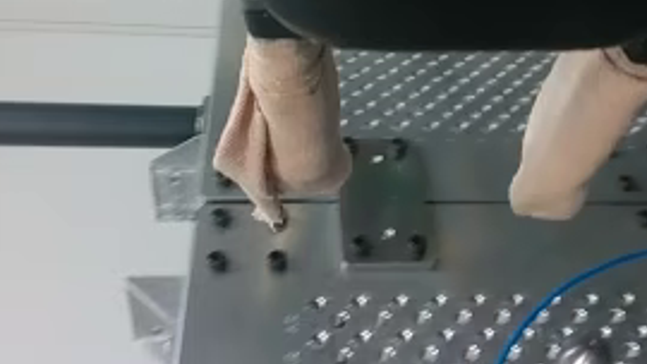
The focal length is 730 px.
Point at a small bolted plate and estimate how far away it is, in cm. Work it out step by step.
Pixel: (387, 219)
Edge pixels: (341, 204), (427, 204)
Apparent size = 427 − 341 = 86 px
Physical size ≈ 4.9 cm
Distance from the camera = focal length × physical size / apparent size = 730 × 4.9 / 86 = 41.6 cm
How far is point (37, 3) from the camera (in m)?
1.590
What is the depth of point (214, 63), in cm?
48.8
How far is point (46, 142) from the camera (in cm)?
48.6
